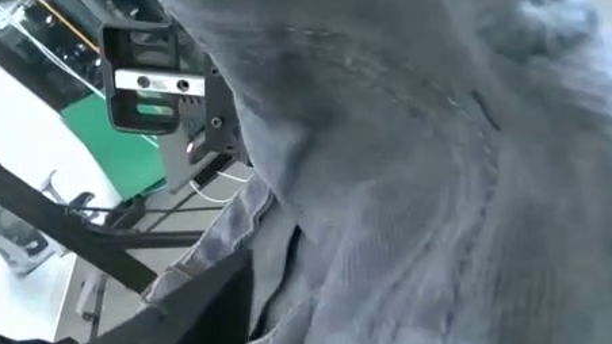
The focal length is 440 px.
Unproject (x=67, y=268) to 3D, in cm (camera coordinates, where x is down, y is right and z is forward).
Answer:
(72.1, -177.3, 326.8)

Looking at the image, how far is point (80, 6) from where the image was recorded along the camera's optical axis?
320.6 centimetres

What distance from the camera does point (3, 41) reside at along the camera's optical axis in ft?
10.595

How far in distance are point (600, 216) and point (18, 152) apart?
3.710 metres

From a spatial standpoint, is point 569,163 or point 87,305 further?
point 87,305

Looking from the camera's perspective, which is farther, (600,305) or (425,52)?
(425,52)

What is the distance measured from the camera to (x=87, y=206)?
3.108m

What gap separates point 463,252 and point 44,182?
3.316m

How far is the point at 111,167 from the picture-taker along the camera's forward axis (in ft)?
11.754

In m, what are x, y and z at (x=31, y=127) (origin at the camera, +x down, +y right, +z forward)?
(-0.326, -2.045, 3.333)

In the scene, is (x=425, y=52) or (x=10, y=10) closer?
(x=425, y=52)

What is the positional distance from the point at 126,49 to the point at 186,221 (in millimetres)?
2850

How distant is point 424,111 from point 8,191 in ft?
2.255

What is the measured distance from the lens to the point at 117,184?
11.974 feet

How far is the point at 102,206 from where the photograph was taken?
3.505 m

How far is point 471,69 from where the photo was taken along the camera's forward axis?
74mm

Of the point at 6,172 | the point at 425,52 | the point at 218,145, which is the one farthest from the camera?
the point at 6,172

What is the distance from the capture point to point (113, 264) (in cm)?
72.2

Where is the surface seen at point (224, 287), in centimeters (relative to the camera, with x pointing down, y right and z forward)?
(2.1, -1.5, 8.0)

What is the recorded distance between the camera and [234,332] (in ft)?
0.280

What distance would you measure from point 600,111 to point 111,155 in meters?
3.822

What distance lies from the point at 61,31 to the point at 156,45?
11.789ft

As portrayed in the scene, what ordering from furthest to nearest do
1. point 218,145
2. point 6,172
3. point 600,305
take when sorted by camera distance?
point 6,172, point 218,145, point 600,305
